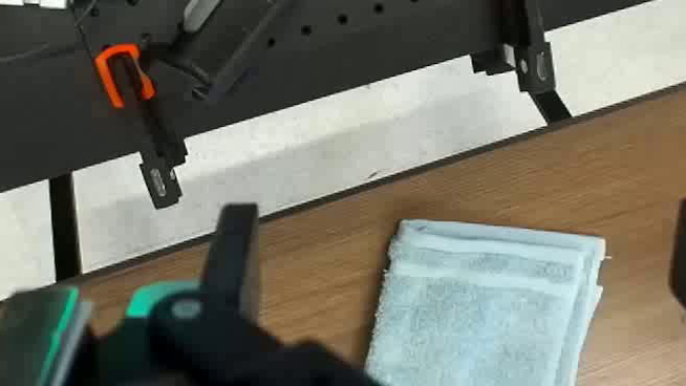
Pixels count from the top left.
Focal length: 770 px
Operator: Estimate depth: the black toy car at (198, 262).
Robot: not found
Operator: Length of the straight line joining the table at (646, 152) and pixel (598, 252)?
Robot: 8.6 centimeters
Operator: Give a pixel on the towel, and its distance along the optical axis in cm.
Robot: (479, 316), 60.9 centimeters
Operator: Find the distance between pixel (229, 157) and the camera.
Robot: 130.0 centimeters
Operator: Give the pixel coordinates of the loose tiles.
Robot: can't see any loose tiles
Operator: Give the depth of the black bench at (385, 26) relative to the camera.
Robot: 52.7 centimeters
